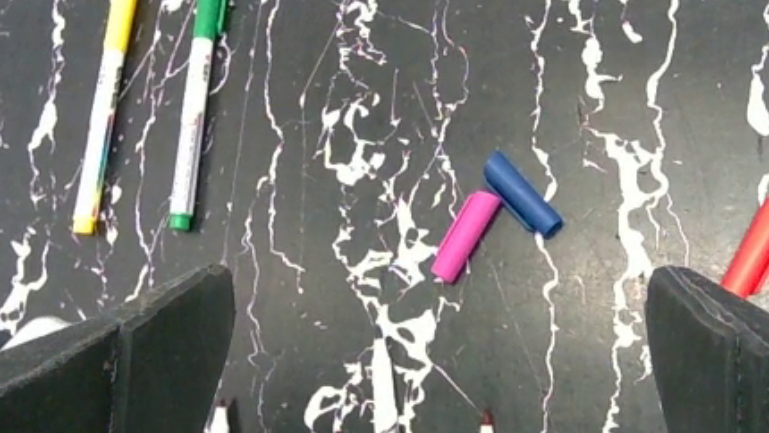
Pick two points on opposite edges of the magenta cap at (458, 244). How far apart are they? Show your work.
True span ≈ 4.3 cm
Opposite edges: (438, 278), (490, 192)
Span in pixels = √((490 - 438)² + (278 - 192)²) = 100 px
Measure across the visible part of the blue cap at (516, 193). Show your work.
True span ≈ 4.3 cm
Opposite edges: (486, 160), (553, 233)
Span in pixels = √((553 - 486)² + (233 - 160)²) = 99 px
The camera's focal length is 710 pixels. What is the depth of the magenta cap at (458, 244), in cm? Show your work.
Depth = focal length × true span / span in pixels = 710 × 4.3 / 100 = 30.5 cm
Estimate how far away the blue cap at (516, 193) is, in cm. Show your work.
Depth = focal length × true span / span in pixels = 710 × 4.3 / 99 = 30.8 cm
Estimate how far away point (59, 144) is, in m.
0.38
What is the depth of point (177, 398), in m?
0.12
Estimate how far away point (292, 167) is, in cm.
34.0
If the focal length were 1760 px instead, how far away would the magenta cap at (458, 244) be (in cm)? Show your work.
Depth = focal length × true span / span in pixels = 1760 × 4.3 / 100 = 75.7 cm
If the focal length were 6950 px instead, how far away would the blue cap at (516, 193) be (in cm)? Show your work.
Depth = focal length × true span / span in pixels = 6950 × 4.3 / 99 = 301.9 cm
